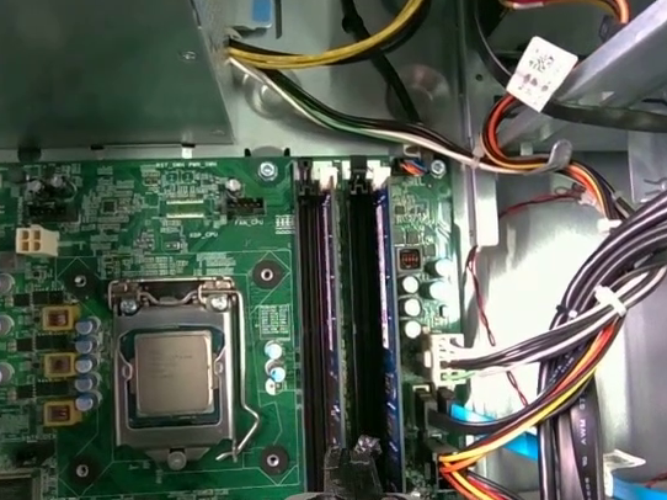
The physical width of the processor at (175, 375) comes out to 3.1 centimetres.
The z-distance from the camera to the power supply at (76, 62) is 13.9 centimetres.
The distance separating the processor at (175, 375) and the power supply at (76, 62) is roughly 11.4 centimetres.
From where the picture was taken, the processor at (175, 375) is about 19.1 centimetres away.
